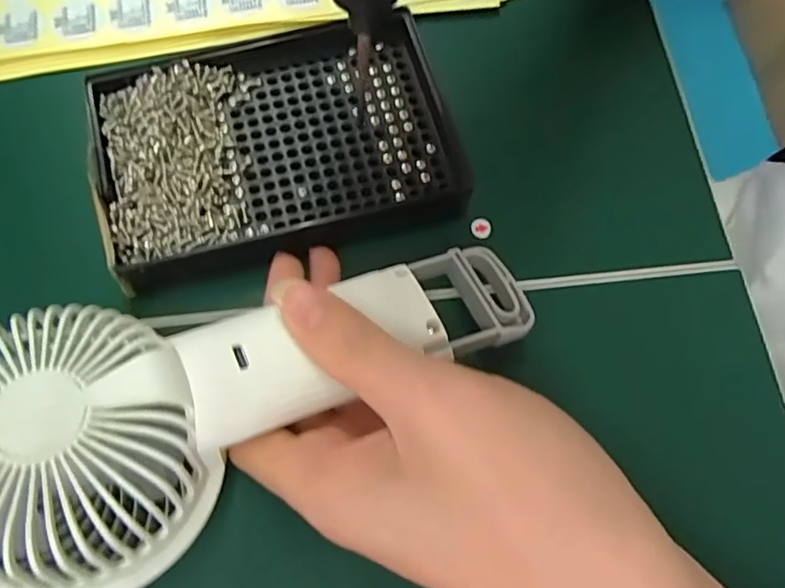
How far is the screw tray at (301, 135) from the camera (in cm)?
23.5
